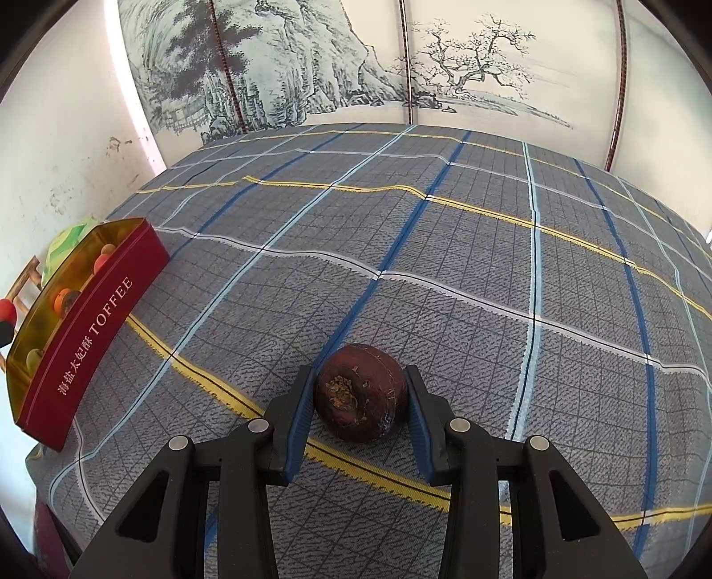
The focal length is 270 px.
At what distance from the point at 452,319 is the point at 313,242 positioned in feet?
0.387

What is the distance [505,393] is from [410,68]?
65.2 centimetres

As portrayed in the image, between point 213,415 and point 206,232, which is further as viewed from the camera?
point 206,232

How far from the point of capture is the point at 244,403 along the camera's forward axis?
12.6 centimetres

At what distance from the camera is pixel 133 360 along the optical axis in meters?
0.149

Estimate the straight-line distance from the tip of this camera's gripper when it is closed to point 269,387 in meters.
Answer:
0.047

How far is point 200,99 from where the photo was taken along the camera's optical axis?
0.586m

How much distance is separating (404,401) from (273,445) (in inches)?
2.05

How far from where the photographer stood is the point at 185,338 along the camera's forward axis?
15.8 centimetres

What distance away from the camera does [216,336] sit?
0.515 ft

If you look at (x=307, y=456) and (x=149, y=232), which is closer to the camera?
(x=307, y=456)

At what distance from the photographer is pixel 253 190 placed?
29.0 centimetres

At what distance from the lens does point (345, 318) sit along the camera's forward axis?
0.156 m

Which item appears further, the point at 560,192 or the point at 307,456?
the point at 560,192

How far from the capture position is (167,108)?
2.012ft

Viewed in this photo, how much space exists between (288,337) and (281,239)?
98mm

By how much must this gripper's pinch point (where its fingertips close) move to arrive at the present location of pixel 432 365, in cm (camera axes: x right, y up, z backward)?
(3.7, 0.5, -0.3)

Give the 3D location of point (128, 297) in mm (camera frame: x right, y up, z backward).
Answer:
(-202, 4, -180)

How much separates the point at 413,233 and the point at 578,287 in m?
0.135

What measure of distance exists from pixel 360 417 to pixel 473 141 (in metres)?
0.439

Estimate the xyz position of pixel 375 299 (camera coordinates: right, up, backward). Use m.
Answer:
(0.011, 0.001, -0.163)

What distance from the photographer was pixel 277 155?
37.5 centimetres

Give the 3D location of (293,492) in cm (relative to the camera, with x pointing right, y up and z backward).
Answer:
(-2.8, -8.3, -9.6)

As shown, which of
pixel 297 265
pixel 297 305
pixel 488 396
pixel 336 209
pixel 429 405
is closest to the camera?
pixel 429 405

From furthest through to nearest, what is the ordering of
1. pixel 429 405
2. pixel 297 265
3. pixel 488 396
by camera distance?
pixel 297 265
pixel 488 396
pixel 429 405

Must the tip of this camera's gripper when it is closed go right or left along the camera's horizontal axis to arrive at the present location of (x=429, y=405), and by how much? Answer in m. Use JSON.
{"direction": "right", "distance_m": 0.025}

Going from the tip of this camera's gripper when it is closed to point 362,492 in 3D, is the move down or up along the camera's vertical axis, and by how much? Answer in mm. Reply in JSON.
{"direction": "down", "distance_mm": 44}
